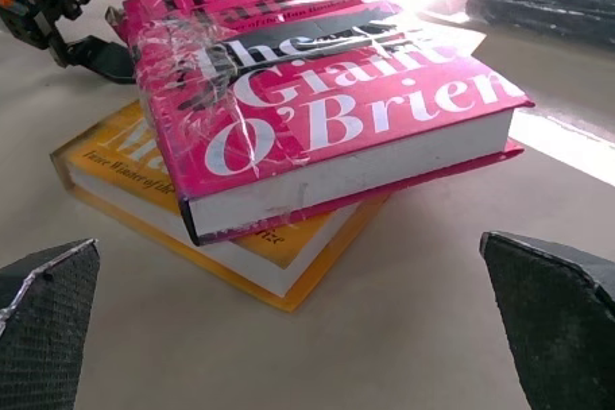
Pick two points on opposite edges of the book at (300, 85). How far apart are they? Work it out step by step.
Real size ≈ 14.7 cm
Edges: (153, 127), (452, 42)
Size in the image = sqrt((452 - 153)^2 + (127 - 42)^2) = 311 px
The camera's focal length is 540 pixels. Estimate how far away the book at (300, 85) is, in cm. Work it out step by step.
Distance = focal length * real size / size in the image = 540 * 14.7 / 311 = 25.5 cm
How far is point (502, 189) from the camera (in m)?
0.247
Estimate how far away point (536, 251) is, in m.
0.084
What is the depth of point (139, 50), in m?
0.293
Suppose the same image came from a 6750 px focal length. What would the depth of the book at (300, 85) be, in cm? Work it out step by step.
Distance = focal length * real size / size in the image = 6750 * 14.7 / 311 = 319.1 cm
